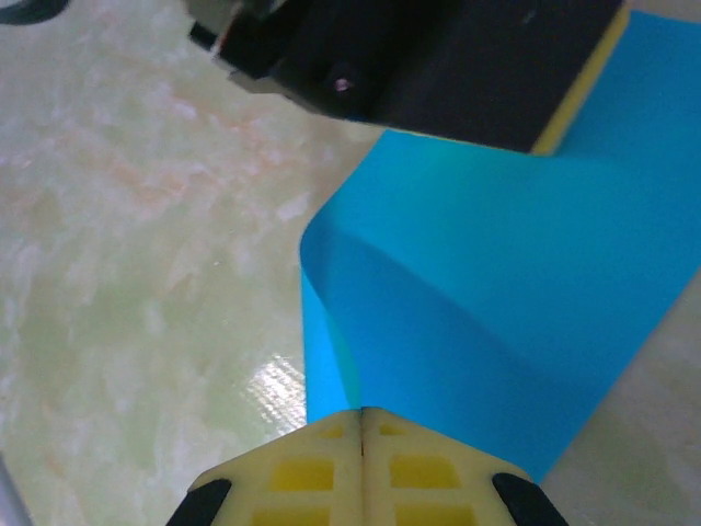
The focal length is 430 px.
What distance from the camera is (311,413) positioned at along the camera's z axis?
14.3 cm

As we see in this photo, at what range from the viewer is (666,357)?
0.348ft

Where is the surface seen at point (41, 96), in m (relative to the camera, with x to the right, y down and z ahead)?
(-0.190, -0.101, 0.256)

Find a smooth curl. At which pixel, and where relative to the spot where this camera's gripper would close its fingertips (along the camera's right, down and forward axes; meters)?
[329, 285], offset (-0.010, -0.029, 0.056)

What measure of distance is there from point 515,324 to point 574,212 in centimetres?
3.6

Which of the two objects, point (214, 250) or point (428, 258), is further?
point (214, 250)

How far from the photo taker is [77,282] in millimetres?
209

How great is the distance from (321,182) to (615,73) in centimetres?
9.9

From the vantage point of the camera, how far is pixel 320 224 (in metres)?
0.155

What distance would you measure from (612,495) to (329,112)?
11.4 cm

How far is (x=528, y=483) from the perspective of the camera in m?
0.061

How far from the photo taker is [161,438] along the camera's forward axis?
16.8 centimetres

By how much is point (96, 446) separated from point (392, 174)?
0.557ft

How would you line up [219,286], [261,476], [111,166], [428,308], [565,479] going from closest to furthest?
[261,476] → [565,479] → [428,308] → [219,286] → [111,166]

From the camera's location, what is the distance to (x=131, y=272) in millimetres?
193

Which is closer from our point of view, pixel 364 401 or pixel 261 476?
pixel 261 476

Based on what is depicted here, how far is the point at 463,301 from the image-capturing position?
5.08 inches

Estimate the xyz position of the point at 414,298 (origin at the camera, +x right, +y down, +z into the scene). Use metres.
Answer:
(0.019, 0.011, 0.136)
